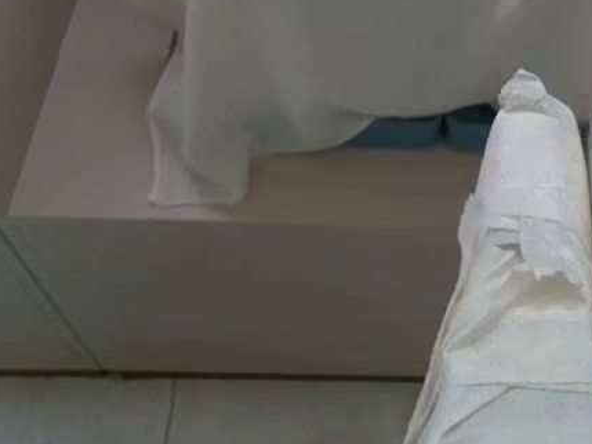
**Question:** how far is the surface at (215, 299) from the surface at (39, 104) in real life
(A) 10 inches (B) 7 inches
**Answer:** (A) 10 inches

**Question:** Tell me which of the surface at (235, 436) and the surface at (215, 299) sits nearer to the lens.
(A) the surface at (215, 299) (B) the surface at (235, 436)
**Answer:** (A) the surface at (215, 299)

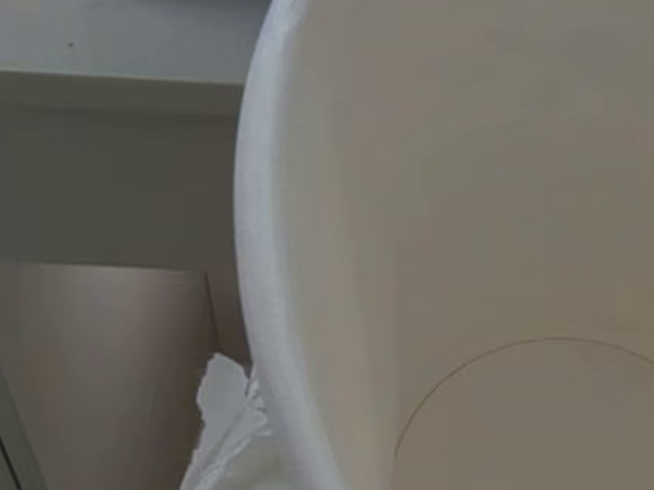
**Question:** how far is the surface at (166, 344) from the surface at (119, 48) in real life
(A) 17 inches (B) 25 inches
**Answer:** (A) 17 inches

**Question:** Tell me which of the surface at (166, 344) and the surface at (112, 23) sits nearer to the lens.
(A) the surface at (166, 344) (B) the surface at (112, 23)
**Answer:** (B) the surface at (112, 23)

